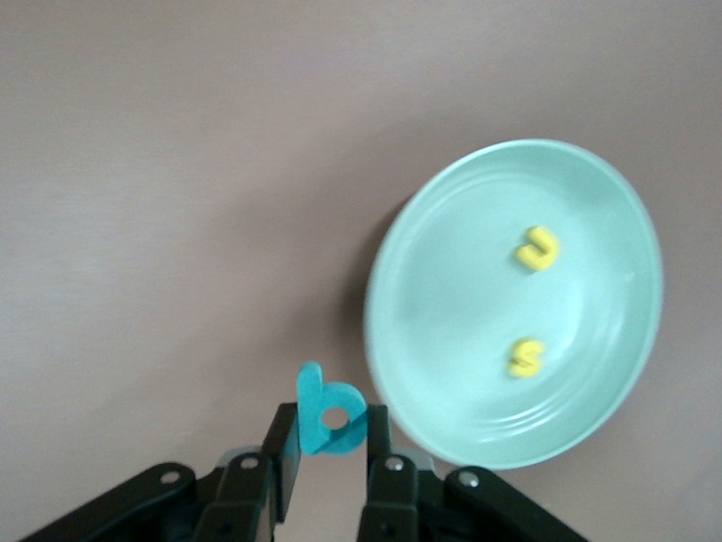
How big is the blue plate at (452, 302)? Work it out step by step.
True size ~ 19.8 cm
Edges: (513, 141), (513, 466)
Size in pixels = 466 - 141 = 325 px
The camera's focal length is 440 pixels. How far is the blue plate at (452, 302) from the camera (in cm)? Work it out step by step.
Distance = focal length * true size / size in pixels = 440 * 19.8 / 325 = 26.8 cm
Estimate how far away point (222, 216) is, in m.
0.232
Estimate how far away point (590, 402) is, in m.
0.292
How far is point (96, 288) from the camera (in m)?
0.221
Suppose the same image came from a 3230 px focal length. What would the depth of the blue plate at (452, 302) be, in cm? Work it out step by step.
Distance = focal length * true size / size in pixels = 3230 * 19.8 / 325 = 196.8 cm
